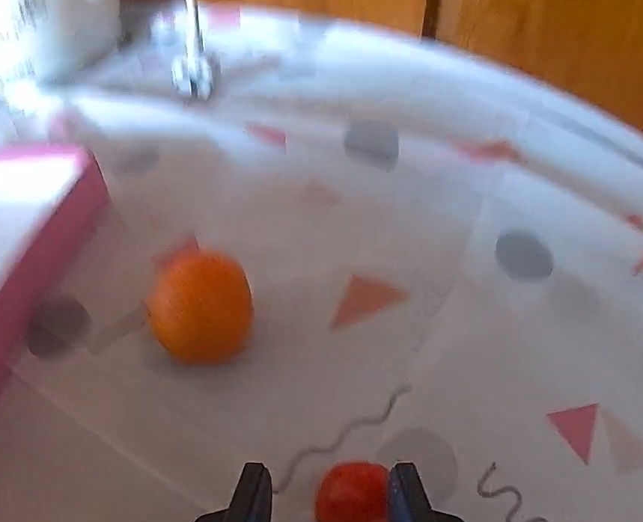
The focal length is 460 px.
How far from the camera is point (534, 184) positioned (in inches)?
8.49

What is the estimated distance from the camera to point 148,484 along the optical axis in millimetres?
136

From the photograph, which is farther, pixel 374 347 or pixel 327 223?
pixel 327 223

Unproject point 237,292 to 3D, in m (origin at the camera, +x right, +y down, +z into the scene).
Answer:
(-0.029, 0.010, 0.155)

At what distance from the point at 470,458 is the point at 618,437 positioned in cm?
7.1

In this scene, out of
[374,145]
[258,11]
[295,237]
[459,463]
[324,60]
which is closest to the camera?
[459,463]

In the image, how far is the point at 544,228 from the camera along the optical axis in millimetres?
217

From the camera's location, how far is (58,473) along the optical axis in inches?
5.30

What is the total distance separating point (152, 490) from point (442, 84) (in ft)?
0.996

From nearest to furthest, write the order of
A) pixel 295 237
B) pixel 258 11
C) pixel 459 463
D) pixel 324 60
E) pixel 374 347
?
pixel 459 463, pixel 374 347, pixel 295 237, pixel 324 60, pixel 258 11

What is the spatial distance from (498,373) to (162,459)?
133 millimetres

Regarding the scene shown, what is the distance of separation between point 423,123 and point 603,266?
139mm

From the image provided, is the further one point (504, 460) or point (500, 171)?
point (500, 171)

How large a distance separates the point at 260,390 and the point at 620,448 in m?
0.150

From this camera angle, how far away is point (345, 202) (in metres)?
0.231

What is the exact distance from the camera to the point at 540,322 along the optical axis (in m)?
0.187

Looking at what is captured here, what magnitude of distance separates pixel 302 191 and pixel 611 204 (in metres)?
0.188

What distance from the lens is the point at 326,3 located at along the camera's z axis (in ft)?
1.155

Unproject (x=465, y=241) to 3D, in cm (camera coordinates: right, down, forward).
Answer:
(6.9, -1.1, 21.5)

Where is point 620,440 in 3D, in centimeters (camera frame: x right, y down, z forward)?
(12.6, 6.8, 15.2)

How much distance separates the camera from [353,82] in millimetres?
316

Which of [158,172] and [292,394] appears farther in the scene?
[158,172]

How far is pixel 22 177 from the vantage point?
0.227 m
